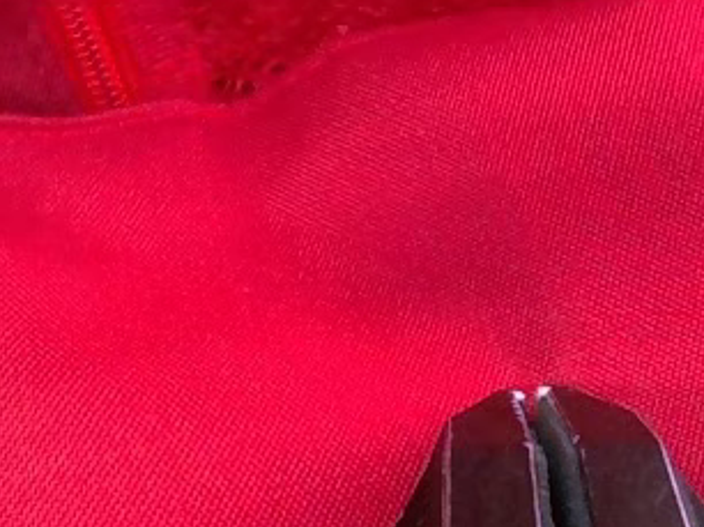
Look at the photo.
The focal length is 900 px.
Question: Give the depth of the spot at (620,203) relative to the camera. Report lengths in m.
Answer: 0.110 meters

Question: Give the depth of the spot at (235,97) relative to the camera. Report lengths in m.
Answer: 0.130 meters

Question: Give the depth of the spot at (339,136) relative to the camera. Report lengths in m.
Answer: 0.120 meters

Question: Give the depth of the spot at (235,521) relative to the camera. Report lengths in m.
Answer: 0.091 meters

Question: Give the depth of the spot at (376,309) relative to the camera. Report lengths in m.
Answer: 0.106 meters

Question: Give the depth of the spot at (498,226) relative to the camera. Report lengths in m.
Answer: 0.110 meters

